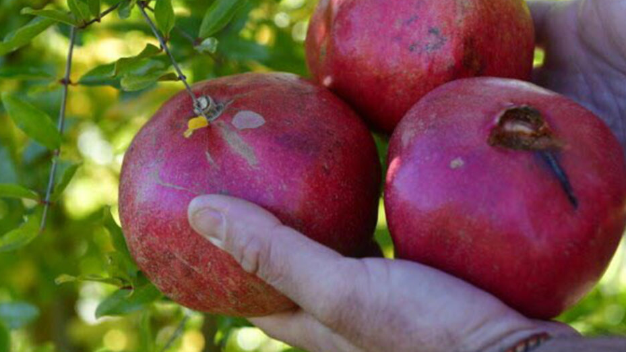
the red pomegranate at pixel (x=254, y=167) observed depth - 50.7 centimeters.
sensor-to-thin twig at pixel (x=62, y=114) distance - 55.1 centimeters.
point-to-point distance the thin twig at pixel (x=62, y=114)–point (x=213, y=114) - 6.9 centimeters.
depth at point (x=548, y=255) - 47.6 centimeters.
camera-to-point (x=615, y=94) distance - 66.5 centimeters.
